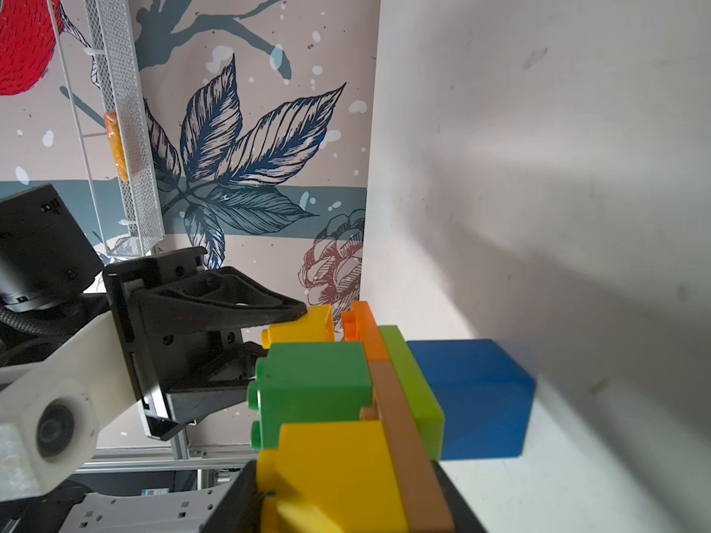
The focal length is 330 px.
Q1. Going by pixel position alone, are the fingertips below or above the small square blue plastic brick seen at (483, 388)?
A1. In the picture, the fingertips are below the small square blue plastic brick seen at (483, 388).

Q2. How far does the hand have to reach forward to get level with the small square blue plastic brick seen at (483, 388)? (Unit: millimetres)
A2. Something like 23mm.

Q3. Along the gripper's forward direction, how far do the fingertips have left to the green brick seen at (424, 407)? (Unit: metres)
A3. That'd be 0.006m.

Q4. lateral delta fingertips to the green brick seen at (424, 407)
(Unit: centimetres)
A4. Something like 2.3cm right.

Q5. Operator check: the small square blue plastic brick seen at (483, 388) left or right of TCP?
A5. Right, as far as I can tell.

